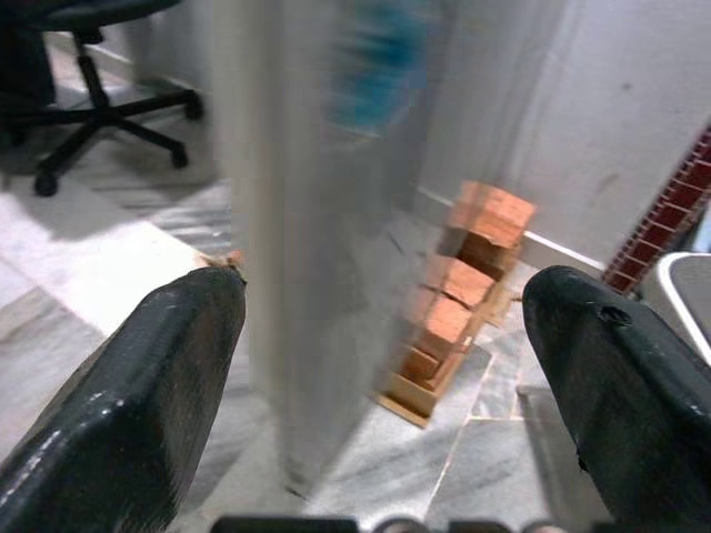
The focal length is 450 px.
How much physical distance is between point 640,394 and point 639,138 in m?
1.00

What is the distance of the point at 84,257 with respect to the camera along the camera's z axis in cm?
106.9

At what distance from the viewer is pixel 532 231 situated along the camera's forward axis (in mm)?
1122

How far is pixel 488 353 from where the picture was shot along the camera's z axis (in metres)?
0.96

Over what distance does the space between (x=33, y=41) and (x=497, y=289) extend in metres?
1.16

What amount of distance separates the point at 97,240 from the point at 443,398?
90.2 centimetres

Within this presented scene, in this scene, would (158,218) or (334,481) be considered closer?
(334,481)

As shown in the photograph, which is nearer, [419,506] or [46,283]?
[419,506]

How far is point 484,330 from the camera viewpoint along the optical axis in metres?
1.00

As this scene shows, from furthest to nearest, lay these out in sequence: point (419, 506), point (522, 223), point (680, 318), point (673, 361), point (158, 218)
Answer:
point (158, 218) > point (522, 223) > point (419, 506) > point (680, 318) > point (673, 361)

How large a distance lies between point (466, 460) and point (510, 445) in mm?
93

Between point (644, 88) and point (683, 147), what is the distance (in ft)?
0.45

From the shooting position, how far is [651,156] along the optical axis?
2.913ft

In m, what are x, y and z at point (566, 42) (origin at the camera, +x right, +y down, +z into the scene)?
(0.396, -0.428, 0.859)

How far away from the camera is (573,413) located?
0.267 ft

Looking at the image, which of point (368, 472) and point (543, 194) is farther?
point (543, 194)

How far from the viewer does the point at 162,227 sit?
1.16 m

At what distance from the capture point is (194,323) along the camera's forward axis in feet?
0.23

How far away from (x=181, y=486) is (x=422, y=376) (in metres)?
0.79

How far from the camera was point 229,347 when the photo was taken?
9.4 centimetres

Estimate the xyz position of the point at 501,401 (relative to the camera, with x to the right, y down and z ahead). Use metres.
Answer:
(0.280, 0.265, 0.887)

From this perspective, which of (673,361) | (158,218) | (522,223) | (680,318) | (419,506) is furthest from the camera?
(158,218)

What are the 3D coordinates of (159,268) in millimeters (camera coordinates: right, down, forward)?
(-468, 4, 1059)
